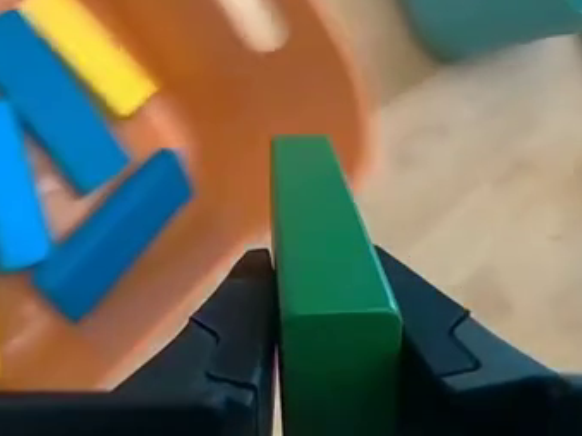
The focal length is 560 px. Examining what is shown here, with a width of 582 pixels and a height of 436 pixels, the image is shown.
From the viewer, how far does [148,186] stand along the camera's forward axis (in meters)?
0.26

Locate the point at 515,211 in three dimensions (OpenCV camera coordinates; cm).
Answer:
(18.3, -0.6, 47.0)

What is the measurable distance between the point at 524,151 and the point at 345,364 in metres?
0.47

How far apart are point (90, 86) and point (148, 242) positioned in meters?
0.08

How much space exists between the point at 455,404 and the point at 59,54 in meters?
0.25

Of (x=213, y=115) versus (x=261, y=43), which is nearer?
(x=261, y=43)

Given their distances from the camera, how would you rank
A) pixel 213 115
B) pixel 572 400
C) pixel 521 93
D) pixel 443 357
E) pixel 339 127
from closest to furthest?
pixel 572 400, pixel 443 357, pixel 339 127, pixel 213 115, pixel 521 93

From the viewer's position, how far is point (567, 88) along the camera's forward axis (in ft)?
1.79

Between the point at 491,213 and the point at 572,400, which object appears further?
the point at 491,213

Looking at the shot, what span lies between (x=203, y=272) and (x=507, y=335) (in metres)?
0.30

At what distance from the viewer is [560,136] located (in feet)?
1.72

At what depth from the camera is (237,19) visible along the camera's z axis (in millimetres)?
240

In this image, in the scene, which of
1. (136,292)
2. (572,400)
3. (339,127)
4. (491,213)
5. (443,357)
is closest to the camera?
(572,400)

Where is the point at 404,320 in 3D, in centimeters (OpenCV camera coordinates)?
(1.5, 1.4, 7.7)

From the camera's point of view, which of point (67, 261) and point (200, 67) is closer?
point (67, 261)

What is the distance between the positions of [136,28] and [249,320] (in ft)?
0.78

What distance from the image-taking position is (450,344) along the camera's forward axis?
70 millimetres

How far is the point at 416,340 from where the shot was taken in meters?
0.07

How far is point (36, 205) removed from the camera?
23.8 centimetres

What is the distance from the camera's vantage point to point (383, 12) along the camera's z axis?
16.23 inches

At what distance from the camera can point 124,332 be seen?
0.23 metres

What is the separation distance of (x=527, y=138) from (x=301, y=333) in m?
0.48

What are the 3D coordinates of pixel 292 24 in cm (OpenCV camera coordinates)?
(0.0, -7.9, 22.4)
